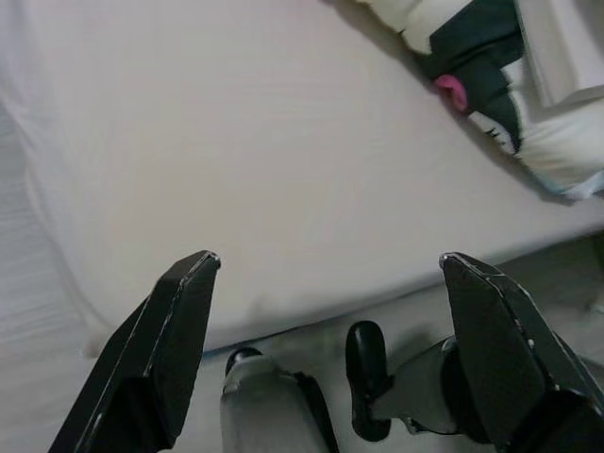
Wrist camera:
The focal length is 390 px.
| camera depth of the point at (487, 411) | 8.2 cm |
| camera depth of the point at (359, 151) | 27.5 cm |
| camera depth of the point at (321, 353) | 69.3 cm |
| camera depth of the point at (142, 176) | 23.4 cm |
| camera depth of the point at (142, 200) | 23.3 cm |
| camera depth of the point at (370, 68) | 28.3 cm |
